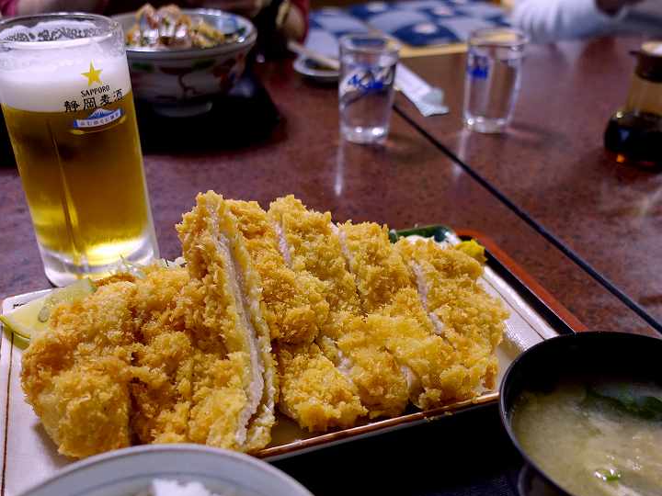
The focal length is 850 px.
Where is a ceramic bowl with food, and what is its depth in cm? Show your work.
Location: (190, 63)
Endpoints: (131, 85), (255, 39)
Apparent size = √((255 - 131)² + (85 - 39)²) = 132 px
True size ≈ 10.9 cm
Distance = focal length × true size / apparent size = 850 × 10.9 / 132 = 70.2 cm
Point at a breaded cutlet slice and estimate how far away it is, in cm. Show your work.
Location: (235, 328)
Endpoints: (208, 192), (243, 449)
Apparent size = √((243 - 208)² + (449 - 192)²) = 259 px
True size ≈ 13.7 cm
Distance = focal length × true size / apparent size = 850 × 13.7 / 259 = 45.0 cm
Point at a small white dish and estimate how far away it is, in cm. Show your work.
Location: (314, 71)
Endpoints: (294, 62), (336, 79)
Apparent size = √((336 - 294)² + (79 - 62)²) = 45 px
True size ≈ 4.6 cm
Distance = focal length × true size / apparent size = 850 × 4.6 / 45 = 86.9 cm
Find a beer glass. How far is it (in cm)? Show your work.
Location: (74, 140)
Endpoints: (45, 14), (106, 273)
Apparent size = √((106 - 45)² + (273 - 14)²) = 266 px
True size ≈ 16.2 cm
Distance = focal length × true size / apparent size = 850 × 16.2 / 266 = 51.8 cm
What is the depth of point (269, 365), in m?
0.446
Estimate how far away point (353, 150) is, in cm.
72.8
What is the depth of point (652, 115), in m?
0.683
